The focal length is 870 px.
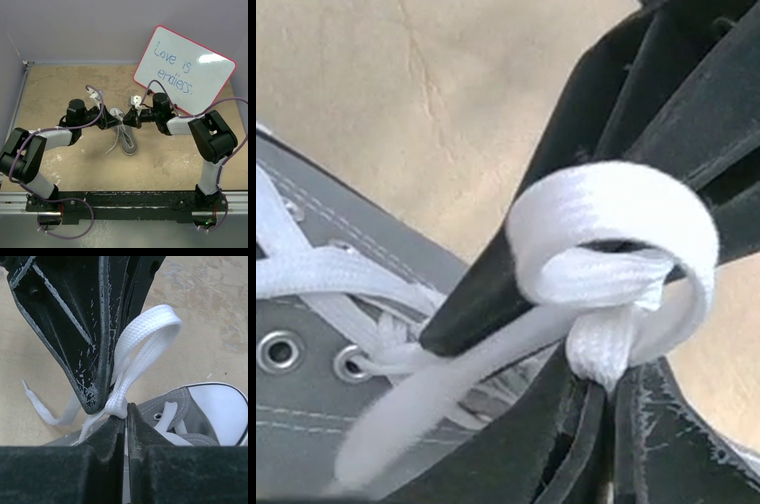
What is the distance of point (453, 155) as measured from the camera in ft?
0.941

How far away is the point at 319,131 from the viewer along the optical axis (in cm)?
26.3

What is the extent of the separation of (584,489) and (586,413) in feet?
0.065

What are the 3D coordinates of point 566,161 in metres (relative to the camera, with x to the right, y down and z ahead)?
(0.012, -0.019, 0.177)

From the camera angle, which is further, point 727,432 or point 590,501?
point 727,432

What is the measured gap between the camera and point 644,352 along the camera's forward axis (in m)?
0.127

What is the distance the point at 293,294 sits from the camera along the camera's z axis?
18.3 cm

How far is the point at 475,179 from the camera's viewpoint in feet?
0.950

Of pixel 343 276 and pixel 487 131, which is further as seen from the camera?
pixel 487 131

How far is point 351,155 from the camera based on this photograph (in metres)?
0.266

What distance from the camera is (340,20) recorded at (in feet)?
0.907

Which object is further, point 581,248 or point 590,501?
point 581,248

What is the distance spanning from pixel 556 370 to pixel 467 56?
0.199 m

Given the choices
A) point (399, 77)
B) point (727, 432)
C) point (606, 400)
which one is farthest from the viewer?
point (727, 432)

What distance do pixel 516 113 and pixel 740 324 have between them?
0.126 meters

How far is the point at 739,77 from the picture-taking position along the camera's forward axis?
13.4cm

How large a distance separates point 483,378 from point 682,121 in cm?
6.0

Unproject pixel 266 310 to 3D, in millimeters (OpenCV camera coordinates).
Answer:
(-47, 11, 186)

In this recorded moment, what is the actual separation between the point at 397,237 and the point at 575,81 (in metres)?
0.058

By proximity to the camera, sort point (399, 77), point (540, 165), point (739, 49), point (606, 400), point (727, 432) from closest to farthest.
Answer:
point (606, 400) → point (739, 49) → point (540, 165) → point (399, 77) → point (727, 432)

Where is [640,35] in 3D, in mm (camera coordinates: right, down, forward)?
(28, -45, 177)

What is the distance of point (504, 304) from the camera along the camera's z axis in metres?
0.150
